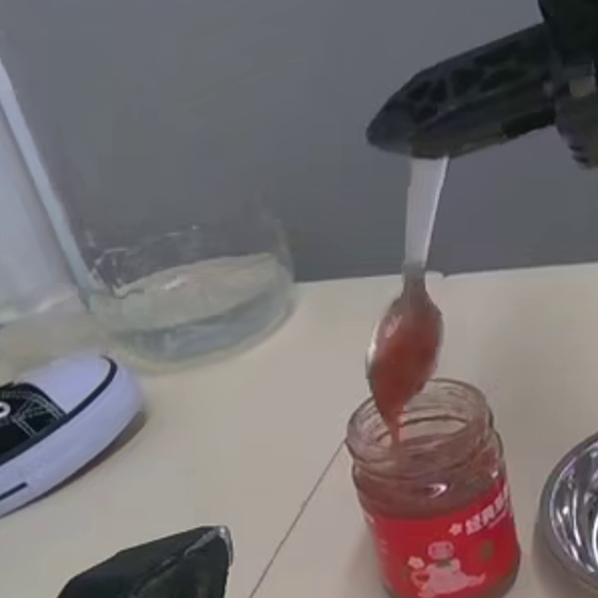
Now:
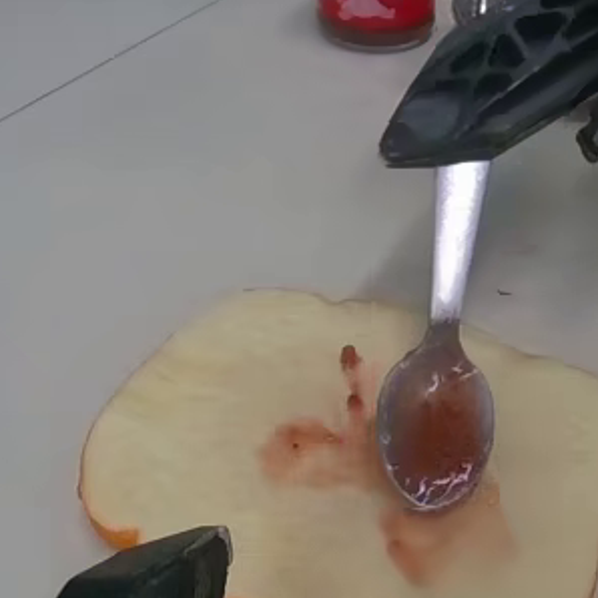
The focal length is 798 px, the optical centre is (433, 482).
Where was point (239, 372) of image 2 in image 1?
out of view
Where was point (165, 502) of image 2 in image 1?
out of view
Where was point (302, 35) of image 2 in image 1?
out of view
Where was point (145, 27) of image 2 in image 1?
out of view
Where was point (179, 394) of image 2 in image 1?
out of view
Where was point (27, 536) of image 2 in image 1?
out of view
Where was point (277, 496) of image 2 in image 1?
out of view
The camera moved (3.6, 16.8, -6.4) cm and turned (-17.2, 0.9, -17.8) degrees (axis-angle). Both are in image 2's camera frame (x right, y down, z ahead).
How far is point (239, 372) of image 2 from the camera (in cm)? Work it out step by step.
Same point in image 1: out of view, so can't triangulate
Depth by eye ≈ 22.3 cm
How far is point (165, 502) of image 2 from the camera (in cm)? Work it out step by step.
Same point in image 1: out of view, so can't triangulate
Depth by eye ≈ 19.4 cm
